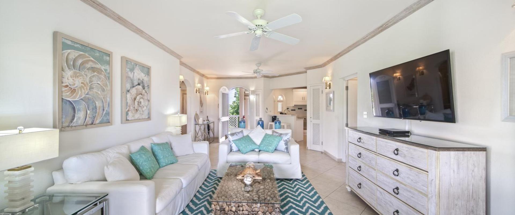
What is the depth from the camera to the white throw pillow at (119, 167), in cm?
179.0
